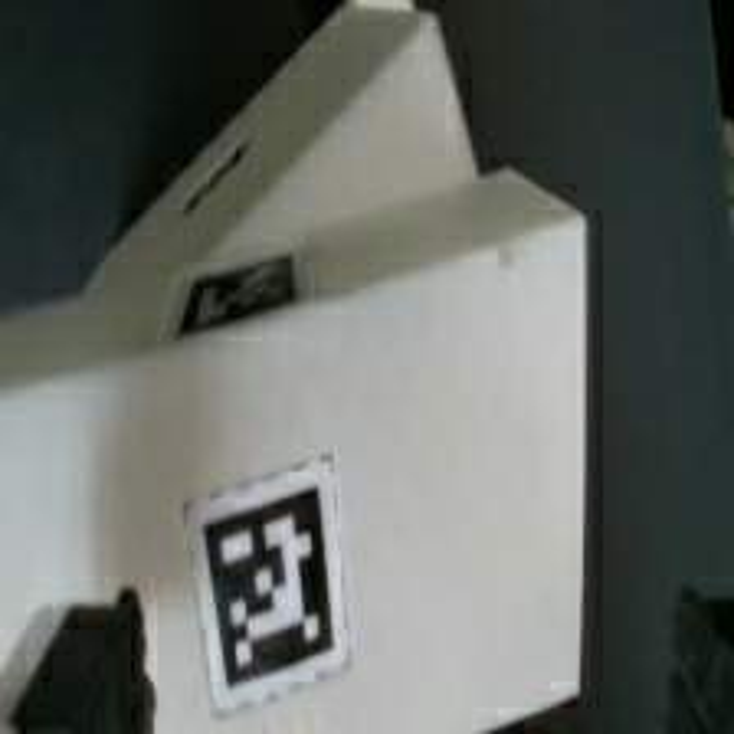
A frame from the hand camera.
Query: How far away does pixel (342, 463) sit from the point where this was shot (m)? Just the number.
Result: 0.087
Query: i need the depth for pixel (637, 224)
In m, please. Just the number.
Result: 0.286
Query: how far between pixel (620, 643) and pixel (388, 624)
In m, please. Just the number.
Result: 0.311
